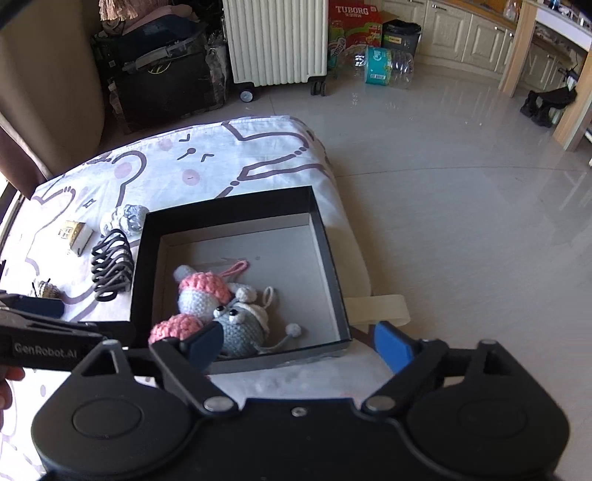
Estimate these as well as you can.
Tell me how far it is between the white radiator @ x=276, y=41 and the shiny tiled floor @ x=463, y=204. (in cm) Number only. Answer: 78
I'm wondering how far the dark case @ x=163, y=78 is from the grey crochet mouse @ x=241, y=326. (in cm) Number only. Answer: 90
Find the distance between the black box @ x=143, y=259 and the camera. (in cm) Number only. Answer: 26
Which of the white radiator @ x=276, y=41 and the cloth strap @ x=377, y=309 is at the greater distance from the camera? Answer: white radiator
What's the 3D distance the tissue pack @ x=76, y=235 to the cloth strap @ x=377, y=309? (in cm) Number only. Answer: 45
